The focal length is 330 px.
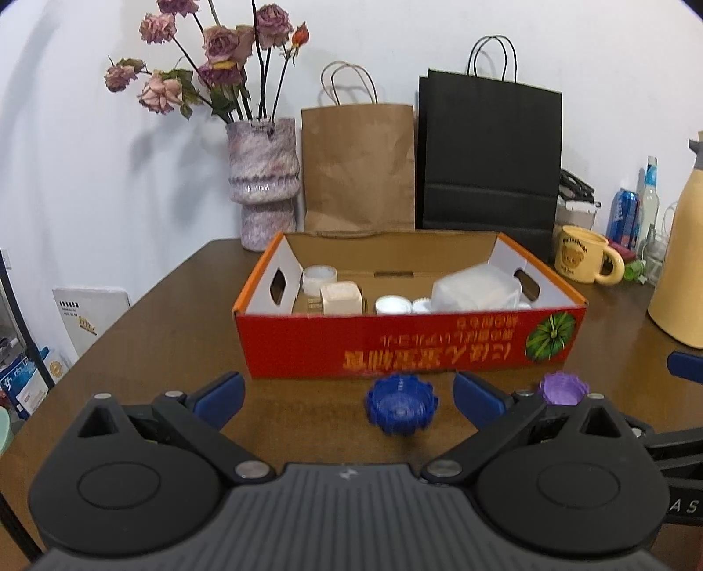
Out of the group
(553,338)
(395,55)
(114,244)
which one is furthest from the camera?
(114,244)

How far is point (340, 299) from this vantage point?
356mm

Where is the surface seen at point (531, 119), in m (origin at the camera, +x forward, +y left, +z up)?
(0.440, -0.312, 0.298)

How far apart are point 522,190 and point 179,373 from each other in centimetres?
57.7

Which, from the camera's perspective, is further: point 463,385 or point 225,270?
point 225,270

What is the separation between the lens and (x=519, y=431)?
72 mm

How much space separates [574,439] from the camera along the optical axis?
0.197 ft

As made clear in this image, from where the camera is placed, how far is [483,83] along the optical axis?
432 mm

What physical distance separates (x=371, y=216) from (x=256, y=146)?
238 millimetres

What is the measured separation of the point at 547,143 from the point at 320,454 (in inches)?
22.73

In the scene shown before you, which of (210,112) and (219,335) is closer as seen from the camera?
(219,335)

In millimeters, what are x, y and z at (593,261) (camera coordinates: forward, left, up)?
(450, -422, 55)

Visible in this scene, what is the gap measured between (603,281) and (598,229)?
0.276m

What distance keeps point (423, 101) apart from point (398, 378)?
0.469 m

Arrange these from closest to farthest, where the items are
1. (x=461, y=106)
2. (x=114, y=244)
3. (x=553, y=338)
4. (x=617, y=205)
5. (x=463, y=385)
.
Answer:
(x=463, y=385) < (x=553, y=338) < (x=461, y=106) < (x=617, y=205) < (x=114, y=244)

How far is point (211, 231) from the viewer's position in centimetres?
70.0

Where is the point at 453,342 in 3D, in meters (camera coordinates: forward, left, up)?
(0.270, -0.089, -0.043)

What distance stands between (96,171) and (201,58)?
42.2 cm

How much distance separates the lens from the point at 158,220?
2.279ft

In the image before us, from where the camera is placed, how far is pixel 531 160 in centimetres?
47.2

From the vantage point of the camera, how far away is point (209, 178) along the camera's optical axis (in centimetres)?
64.4

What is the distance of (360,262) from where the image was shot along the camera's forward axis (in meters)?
0.480
